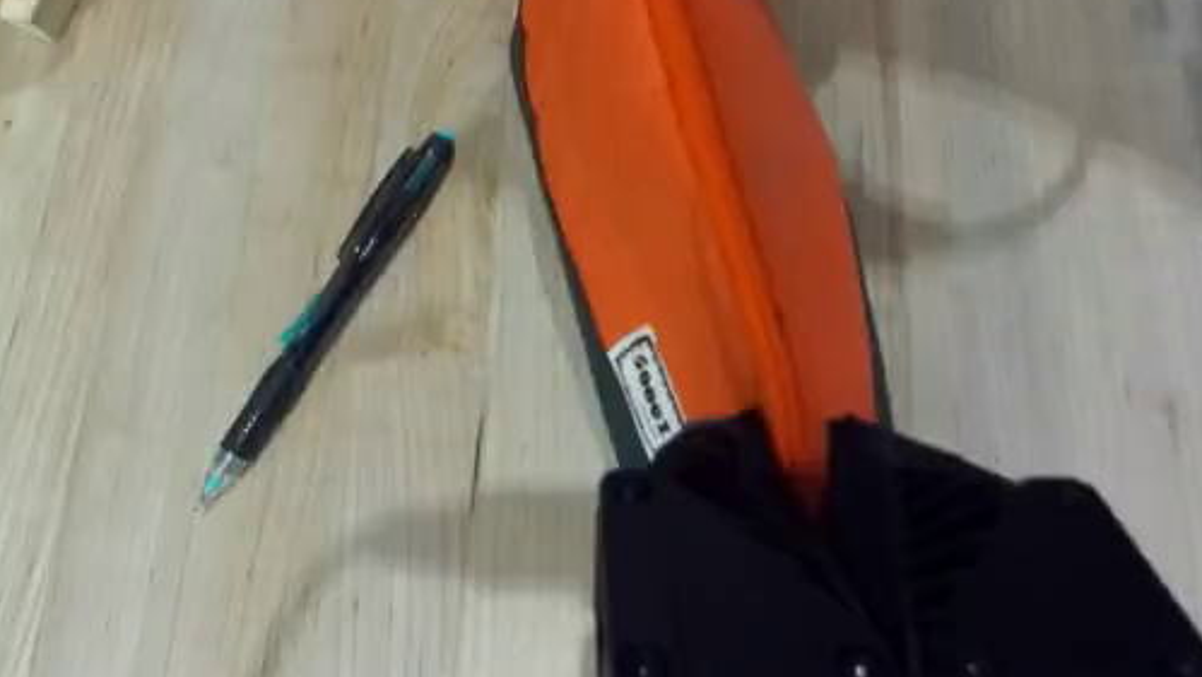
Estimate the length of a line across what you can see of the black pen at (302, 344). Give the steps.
Physical span ≈ 14.7 cm
Opposite edges: (200, 496), (445, 132)
Span in pixels = √((445 - 200)² + (496 - 132)²) = 439 px
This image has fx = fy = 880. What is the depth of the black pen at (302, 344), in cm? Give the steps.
Distance = focal length · physical span / span in pixels = 880 · 14.7 / 439 = 29.5 cm
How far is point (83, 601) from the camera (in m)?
0.280
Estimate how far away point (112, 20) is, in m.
0.343
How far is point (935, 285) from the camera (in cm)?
28.1
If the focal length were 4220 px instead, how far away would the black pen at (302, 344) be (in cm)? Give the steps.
Distance = focal length · physical span / span in pixels = 4220 · 14.7 / 439 = 141.3 cm
